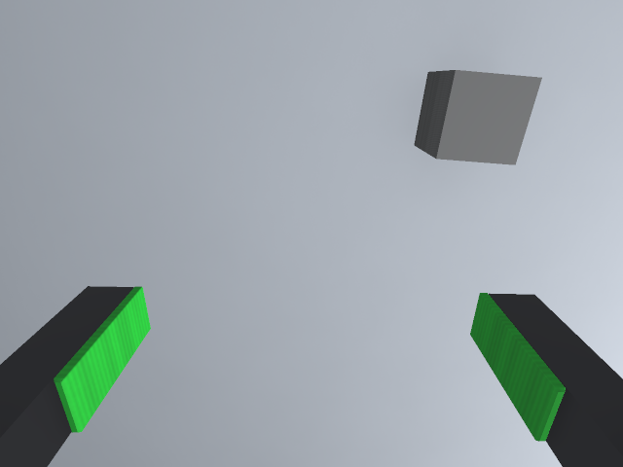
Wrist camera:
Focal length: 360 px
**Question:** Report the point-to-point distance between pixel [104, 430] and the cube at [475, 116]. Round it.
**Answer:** It comes to 0.32m.

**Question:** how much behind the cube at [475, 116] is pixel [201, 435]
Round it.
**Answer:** Close to 0.12m.

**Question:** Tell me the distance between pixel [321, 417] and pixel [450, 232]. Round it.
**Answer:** Roughly 0.17m in a straight line.

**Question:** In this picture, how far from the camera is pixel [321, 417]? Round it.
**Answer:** About 0.27m from the camera.

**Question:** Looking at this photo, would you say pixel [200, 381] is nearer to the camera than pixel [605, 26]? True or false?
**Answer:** false

